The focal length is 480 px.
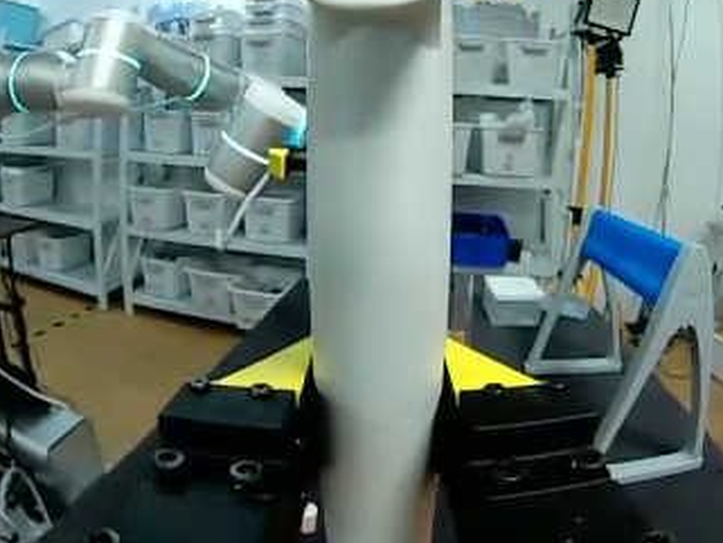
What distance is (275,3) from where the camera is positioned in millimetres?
2039

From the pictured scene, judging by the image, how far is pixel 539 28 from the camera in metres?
2.329

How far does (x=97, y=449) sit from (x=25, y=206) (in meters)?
2.320

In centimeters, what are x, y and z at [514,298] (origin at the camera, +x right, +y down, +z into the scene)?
(29.5, 6.0, 89.4)

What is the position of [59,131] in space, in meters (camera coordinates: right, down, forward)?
(-1.894, -0.761, 2.431)

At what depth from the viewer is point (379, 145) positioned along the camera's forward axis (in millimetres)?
72

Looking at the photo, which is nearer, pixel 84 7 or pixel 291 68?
pixel 291 68

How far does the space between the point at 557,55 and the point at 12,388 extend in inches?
98.86

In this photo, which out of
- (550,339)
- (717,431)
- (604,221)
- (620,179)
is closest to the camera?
(604,221)

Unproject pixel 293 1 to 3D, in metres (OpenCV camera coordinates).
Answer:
(-0.353, -1.323, 2.066)

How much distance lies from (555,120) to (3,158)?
153.98 inches

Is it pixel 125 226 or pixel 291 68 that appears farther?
pixel 125 226

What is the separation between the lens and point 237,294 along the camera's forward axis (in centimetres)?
232.7

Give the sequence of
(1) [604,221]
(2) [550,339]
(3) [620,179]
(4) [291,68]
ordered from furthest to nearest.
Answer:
(3) [620,179], (4) [291,68], (2) [550,339], (1) [604,221]

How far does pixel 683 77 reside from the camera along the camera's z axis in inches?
88.97

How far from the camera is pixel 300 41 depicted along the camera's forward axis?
2.222 m

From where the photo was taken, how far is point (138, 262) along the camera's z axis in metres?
2.785

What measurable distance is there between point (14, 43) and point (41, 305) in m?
1.952

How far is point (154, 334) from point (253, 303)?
0.642 meters

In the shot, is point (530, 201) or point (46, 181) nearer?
point (530, 201)

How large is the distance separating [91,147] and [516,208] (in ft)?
8.404

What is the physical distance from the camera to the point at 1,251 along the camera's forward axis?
2.841 m

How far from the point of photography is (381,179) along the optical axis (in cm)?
7.3
